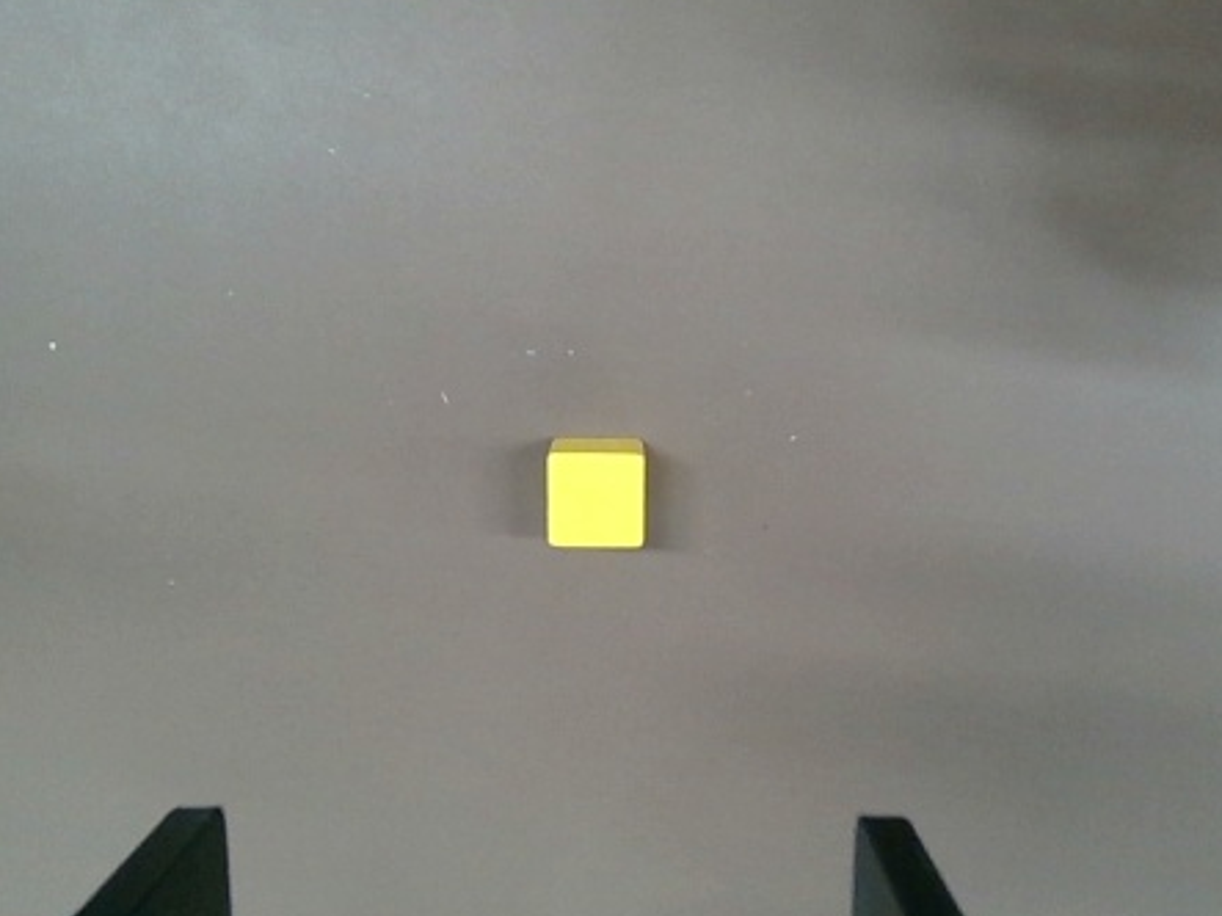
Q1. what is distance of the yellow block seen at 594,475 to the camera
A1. ~0.546 m

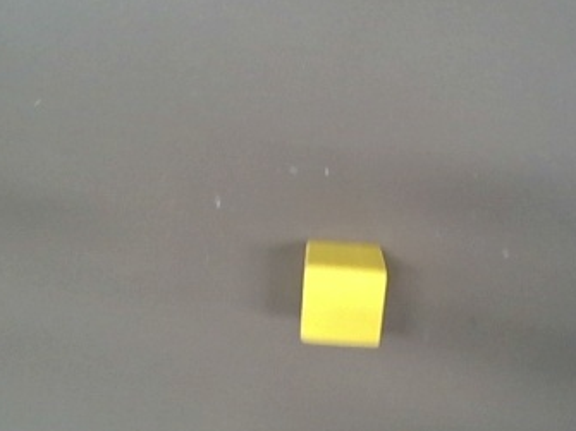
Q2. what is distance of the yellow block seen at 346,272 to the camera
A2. ~0.398 m

